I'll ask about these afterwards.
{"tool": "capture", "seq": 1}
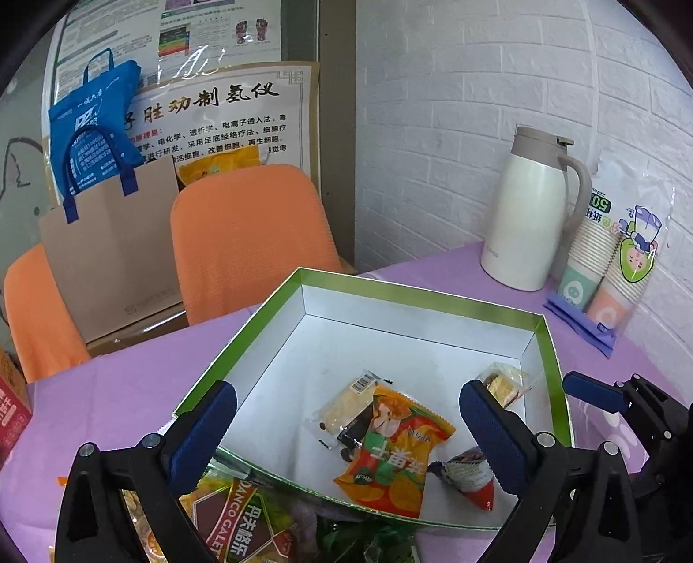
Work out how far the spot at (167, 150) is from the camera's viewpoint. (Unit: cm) 63.0
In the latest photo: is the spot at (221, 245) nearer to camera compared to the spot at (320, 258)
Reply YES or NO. YES
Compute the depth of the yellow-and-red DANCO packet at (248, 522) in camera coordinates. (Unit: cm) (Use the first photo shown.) 10.2
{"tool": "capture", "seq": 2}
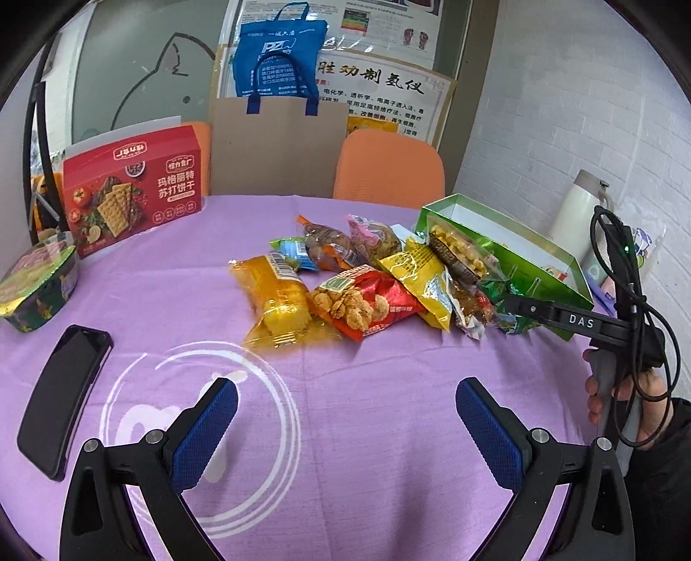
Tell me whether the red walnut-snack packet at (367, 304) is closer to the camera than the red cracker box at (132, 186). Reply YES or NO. YES
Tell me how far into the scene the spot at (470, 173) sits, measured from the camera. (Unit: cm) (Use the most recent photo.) 98.2
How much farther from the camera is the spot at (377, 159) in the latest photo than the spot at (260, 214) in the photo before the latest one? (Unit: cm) 13.2
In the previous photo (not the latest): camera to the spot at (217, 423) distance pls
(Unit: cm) 8.1
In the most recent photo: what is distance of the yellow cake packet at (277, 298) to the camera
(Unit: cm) 18.6
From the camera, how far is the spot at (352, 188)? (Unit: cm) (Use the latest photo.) 70.1
